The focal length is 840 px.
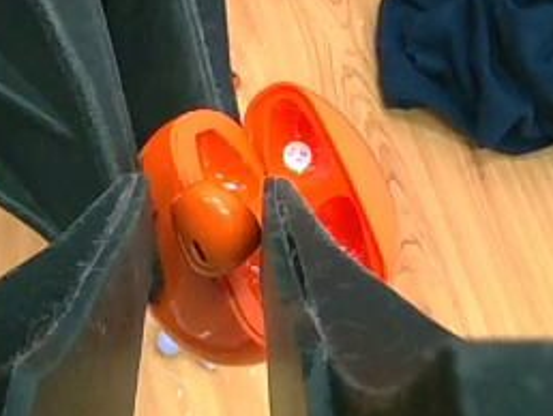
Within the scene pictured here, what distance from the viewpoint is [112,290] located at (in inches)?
4.16

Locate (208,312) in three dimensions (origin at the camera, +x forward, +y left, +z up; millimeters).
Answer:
(158, 13, -19)

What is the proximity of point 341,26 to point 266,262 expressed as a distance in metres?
0.439

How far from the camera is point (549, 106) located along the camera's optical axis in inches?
20.48

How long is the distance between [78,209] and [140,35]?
0.044m

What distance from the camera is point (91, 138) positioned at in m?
0.158

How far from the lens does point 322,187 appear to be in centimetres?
16.1

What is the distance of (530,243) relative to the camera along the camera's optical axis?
1.765 feet

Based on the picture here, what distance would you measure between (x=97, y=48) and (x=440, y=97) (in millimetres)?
397

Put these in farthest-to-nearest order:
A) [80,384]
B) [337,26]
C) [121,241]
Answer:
[337,26], [121,241], [80,384]

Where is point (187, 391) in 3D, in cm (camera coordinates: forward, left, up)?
(41.7, 4.3, -8.7)

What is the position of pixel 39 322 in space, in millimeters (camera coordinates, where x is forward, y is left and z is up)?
(85, 24, -11)

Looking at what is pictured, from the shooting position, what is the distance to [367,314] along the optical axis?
89 millimetres

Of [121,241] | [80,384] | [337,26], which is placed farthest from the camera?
[337,26]

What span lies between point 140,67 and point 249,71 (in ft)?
1.032

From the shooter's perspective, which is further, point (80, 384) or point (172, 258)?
point (172, 258)

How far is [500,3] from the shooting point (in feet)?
1.676

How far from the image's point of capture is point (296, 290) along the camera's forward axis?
0.097m

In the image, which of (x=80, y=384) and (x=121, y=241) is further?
(x=121, y=241)

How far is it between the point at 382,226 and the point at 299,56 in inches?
14.62

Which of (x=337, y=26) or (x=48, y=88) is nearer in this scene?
(x=48, y=88)

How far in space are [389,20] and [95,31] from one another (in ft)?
1.343

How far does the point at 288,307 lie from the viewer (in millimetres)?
93
